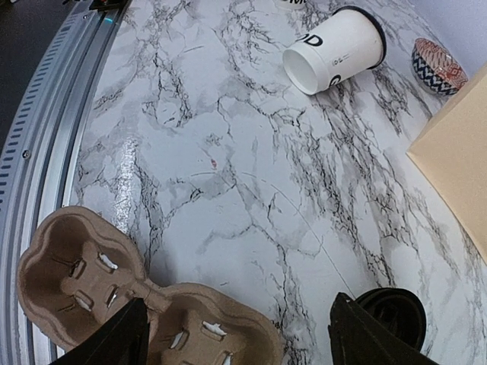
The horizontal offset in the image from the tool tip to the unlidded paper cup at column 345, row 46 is 119 mm right.
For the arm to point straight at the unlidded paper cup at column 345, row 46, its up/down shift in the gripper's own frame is 113 mm up.
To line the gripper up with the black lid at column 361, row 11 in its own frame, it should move 149 mm right and 164 mm up.
